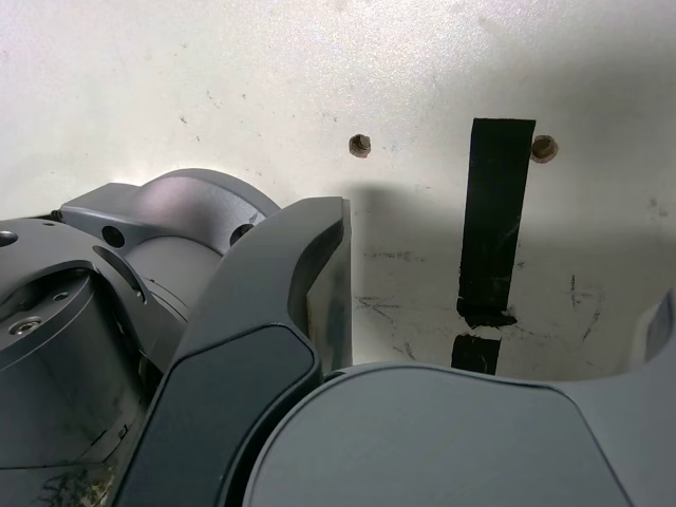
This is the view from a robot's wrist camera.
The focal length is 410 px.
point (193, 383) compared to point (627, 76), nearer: point (193, 383)
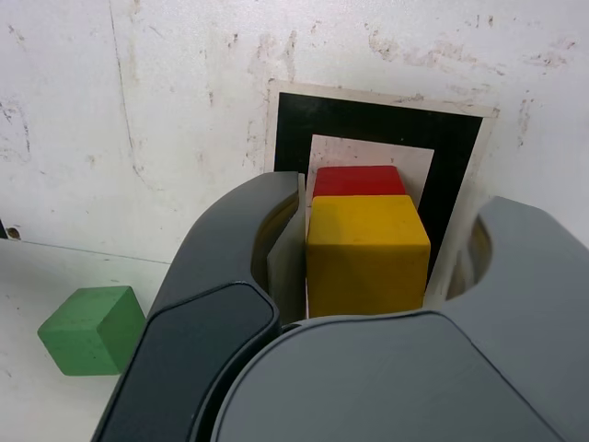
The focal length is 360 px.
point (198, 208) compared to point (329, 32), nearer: point (329, 32)
